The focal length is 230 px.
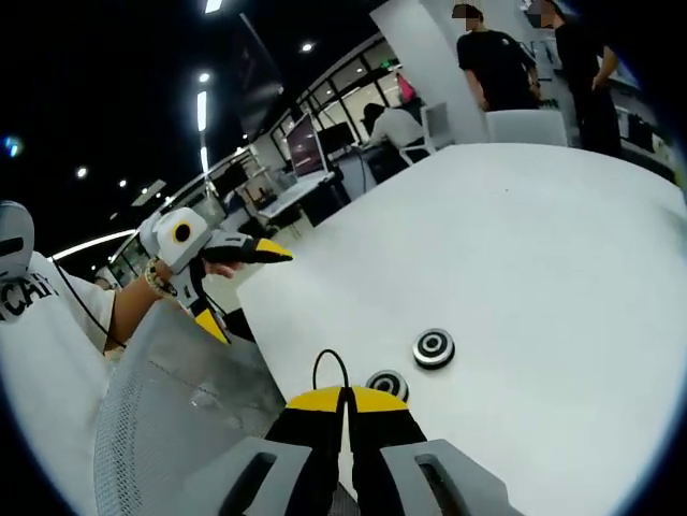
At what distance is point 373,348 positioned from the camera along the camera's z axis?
261mm

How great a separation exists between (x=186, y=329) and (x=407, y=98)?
259.7cm

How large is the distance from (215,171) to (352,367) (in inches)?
231.15

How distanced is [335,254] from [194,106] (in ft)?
11.913

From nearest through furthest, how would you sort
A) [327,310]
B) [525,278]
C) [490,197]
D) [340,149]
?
[525,278] → [327,310] → [490,197] → [340,149]

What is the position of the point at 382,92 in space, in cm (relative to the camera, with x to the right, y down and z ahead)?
(58.6, -291.3, 279.2)

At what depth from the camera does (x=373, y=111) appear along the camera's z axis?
6.120 feet

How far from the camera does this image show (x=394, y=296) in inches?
12.44

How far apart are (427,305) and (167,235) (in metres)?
0.335

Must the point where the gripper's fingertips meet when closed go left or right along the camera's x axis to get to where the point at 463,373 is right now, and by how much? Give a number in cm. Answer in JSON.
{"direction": "right", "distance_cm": 11.0}

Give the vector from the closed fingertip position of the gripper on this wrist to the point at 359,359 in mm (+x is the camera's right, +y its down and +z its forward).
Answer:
(11, 41, 130)

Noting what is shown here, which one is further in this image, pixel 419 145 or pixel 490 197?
pixel 419 145

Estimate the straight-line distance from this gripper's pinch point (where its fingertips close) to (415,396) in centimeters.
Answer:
10.8

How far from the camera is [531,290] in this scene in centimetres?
21.0

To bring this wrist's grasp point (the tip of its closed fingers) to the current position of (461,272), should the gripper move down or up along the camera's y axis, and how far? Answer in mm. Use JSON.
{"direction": "up", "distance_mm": 63}

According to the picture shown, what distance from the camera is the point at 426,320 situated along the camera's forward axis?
258mm

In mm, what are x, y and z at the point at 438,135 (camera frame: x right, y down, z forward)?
(793, -1181, 1583)

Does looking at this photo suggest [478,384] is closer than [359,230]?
Yes

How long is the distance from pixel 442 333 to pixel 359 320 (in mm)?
125

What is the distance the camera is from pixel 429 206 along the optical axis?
49.0 cm

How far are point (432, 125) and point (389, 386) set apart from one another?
197.5cm

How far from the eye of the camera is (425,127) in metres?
1.471

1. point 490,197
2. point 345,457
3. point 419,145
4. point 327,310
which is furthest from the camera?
point 419,145

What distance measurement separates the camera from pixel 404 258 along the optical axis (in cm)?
37.6

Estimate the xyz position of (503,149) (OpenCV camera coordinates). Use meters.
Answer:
(0.633, -0.495, 0.649)

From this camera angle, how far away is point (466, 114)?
1570mm

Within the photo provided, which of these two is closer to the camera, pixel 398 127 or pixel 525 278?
pixel 525 278
